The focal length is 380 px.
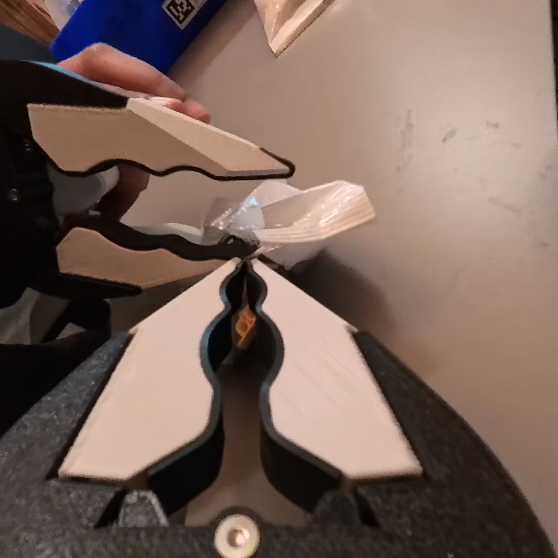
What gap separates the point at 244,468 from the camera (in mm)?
184

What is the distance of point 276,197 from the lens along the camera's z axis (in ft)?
0.51

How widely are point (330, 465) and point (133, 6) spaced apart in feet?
1.57

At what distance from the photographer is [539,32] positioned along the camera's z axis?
19.4cm

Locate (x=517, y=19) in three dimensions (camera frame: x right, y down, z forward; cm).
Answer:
(11.5, -12.6, 20.5)

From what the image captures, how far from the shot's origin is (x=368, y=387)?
82 mm

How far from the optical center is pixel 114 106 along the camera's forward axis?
0.14m

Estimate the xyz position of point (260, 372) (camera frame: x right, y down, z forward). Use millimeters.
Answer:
(-11, 51, 202)

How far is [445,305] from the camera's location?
0.540 ft

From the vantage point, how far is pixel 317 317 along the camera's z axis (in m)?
0.10

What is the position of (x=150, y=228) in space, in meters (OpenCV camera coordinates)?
(-0.071, -0.026, 0.202)

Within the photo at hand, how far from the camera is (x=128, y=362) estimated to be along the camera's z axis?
0.273 ft

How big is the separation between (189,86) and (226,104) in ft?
0.29

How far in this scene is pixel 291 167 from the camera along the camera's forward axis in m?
0.15
